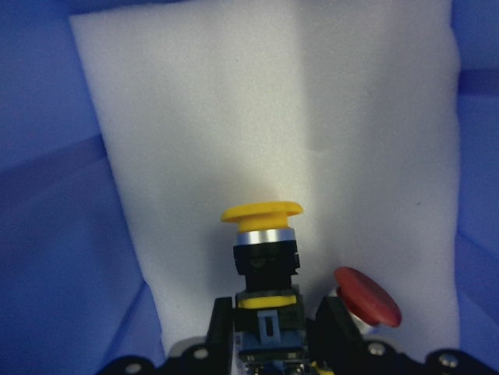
In the wrist image, what vertical offset does the blue bin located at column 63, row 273 have from the end effector's pointing axis (mm)?
Up by 29 millimetres
Figure out the three-component gripper-frame offset to the red button. In mm, please.
Right by 46 millimetres, up by 2 millimetres, forward by 20 millimetres
Tell me how far into the scene the blue bin sits, measured from the camera. In mm, please.
133 millimetres
How far is the blue bin laterally from where the fingertips are (mm)?
Left by 81 millimetres
